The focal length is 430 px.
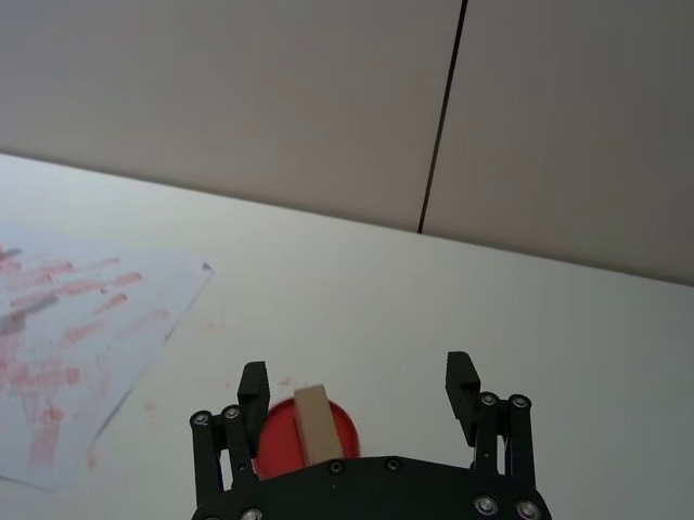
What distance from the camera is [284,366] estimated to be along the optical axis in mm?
317

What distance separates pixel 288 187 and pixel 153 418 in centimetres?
26.9

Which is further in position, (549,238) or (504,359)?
(549,238)

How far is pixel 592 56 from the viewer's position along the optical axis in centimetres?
31.1

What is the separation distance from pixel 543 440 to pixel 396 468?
0.725 feet

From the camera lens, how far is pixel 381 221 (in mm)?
452

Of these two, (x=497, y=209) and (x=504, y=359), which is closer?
(x=504, y=359)

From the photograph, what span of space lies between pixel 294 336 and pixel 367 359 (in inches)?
2.36

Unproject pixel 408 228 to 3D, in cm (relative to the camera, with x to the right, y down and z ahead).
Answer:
(6.4, -3.4, 44.5)

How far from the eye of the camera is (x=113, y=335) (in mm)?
329

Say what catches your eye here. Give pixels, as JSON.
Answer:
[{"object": "stamp", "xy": [312, 416]}]

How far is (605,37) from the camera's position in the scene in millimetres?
302

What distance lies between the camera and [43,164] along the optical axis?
51.5cm

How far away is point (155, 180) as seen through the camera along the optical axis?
51.7 cm

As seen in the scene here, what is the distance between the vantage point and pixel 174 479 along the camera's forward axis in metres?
0.251

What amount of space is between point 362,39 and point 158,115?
0.245 metres

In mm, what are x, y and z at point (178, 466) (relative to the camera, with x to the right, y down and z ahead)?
(-102, 125, 257)
